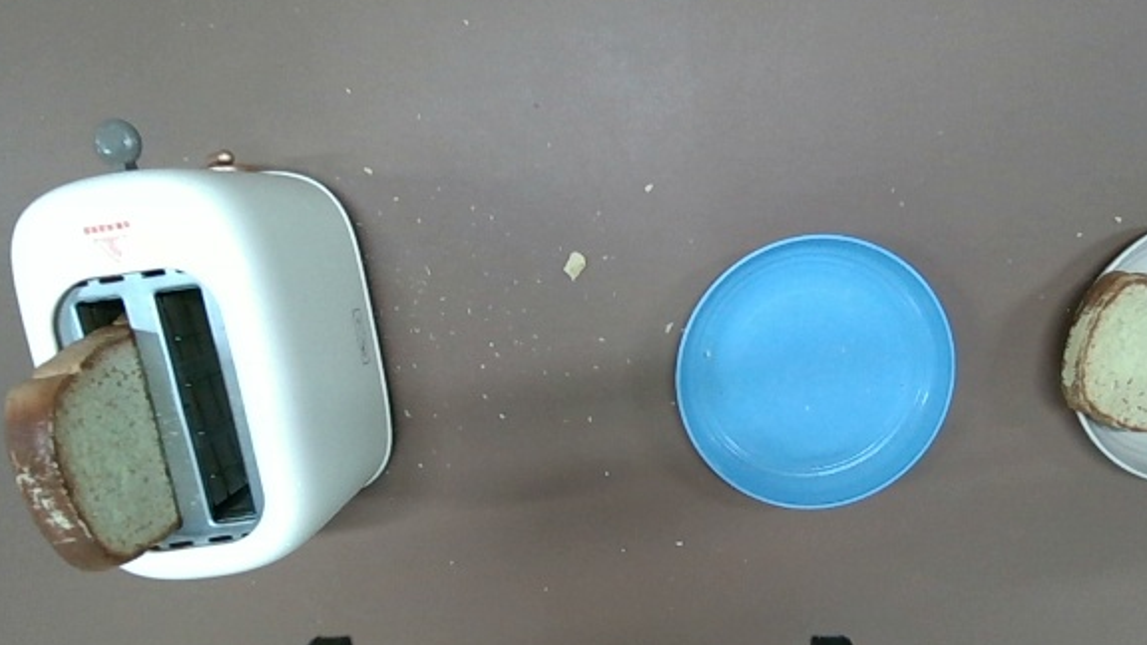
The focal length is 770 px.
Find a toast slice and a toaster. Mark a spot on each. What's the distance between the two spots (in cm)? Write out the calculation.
Toast slice: at (84, 446), depth ≈ 35.3 cm
Toaster: at (231, 271), depth ≈ 39.4 cm
Offset across the image ≈ 9.8 cm
Depth offset = 39.4 − 35.3 = 4.1 cm
Straight-line distance = √(offset across the image² + depth offset²) = √(9.8² + 4.1²) = 10.6 cm
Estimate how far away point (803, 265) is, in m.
0.545
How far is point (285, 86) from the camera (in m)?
0.526
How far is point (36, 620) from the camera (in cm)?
60.0
